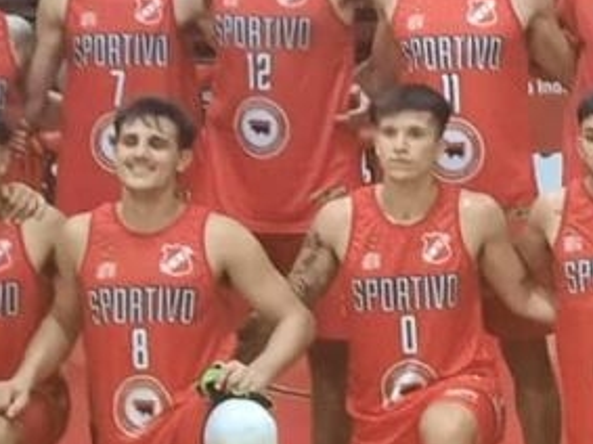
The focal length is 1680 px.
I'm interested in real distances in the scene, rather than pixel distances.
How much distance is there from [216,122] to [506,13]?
2.74 ft

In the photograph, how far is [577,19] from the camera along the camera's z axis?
436 cm

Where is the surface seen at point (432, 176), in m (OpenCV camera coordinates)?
(0.33, -0.11, 4.12)

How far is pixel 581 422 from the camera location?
397 centimetres

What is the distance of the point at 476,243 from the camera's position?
401 cm

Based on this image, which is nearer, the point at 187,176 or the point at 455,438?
the point at 455,438

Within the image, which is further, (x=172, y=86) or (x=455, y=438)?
(x=172, y=86)

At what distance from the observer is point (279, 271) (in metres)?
4.53

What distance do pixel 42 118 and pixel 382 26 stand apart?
1.01 metres

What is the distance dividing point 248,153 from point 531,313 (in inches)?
36.8

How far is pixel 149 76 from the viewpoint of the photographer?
14.9ft

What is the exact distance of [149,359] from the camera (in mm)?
4022

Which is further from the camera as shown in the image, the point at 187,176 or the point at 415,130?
the point at 187,176

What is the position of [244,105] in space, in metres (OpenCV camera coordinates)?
(-0.14, -0.31, 4.48)

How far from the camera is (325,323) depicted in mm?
4302

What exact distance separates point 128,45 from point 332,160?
628mm

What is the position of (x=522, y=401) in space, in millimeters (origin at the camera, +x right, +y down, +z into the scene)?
(588, 467, 4359)

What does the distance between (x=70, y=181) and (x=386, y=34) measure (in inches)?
37.8

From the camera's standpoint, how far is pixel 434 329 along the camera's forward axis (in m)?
4.02

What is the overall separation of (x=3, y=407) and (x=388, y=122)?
110cm

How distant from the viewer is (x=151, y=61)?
4.54 metres
